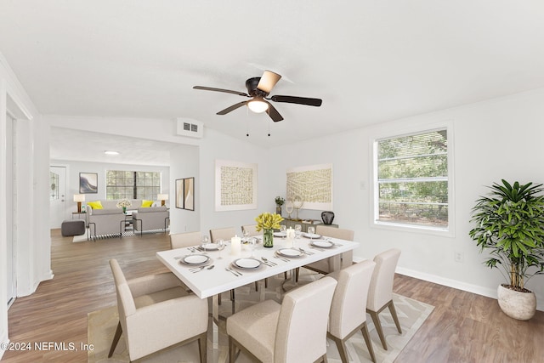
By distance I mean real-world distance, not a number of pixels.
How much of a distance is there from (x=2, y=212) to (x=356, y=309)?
9.63ft

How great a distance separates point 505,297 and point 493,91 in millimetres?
2257

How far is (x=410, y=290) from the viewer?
307cm

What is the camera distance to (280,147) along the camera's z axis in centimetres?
567

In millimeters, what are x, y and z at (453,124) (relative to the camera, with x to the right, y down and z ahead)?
(2444, -767, 3174)

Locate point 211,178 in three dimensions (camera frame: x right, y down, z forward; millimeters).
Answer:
(-1310, -73, 5078)

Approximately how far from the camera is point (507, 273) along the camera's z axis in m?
2.78

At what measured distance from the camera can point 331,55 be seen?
2262 mm

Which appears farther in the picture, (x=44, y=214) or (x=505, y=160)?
(x=44, y=214)

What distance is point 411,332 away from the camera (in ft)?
7.14

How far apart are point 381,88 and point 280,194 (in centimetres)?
337

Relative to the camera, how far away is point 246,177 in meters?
5.62

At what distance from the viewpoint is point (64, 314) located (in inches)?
97.0

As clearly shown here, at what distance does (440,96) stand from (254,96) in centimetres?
231

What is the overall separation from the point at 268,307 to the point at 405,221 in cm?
295

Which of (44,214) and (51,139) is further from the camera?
(51,139)

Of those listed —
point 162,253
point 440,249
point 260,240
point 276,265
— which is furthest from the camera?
point 440,249

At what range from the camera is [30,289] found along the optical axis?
9.61 feet

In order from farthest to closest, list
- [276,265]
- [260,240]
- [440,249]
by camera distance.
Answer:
[440,249], [260,240], [276,265]

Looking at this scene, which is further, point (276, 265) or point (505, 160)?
point (505, 160)

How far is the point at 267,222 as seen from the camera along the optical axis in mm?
2357

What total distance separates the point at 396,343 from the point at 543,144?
8.75ft

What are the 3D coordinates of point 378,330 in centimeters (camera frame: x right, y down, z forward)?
(87, 122, 193)
